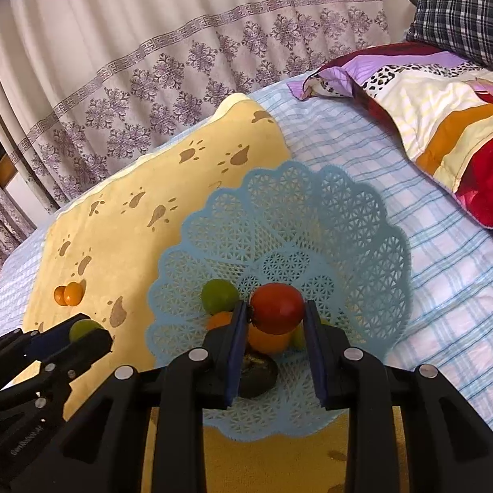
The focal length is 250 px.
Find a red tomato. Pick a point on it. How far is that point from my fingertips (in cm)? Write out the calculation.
Where the fingertips would meet: pixel (275, 315), depth ~ 12.9 cm
Red tomato: pixel (277, 305), depth ~ 11.2 cm
Ahead = object depth - fingertip depth = 11.2 - 12.9 = -1.7 cm
Right of the fingertips ~ 0.1 cm
Down from the fingertips ~ -1.0 cm
Straight-line distance = sqrt(ahead**2 + right**2 + down**2) = sqrt((-1.7)**2 + 0.1**2 + (-1.0)**2) = 2.0 cm
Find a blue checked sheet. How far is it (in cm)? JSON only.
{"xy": [477, 323], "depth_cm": 13.0}
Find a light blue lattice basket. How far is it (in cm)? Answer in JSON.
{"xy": [317, 233], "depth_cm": 21.3}
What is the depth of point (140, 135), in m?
0.709
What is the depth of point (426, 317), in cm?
15.6
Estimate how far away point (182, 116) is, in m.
0.719
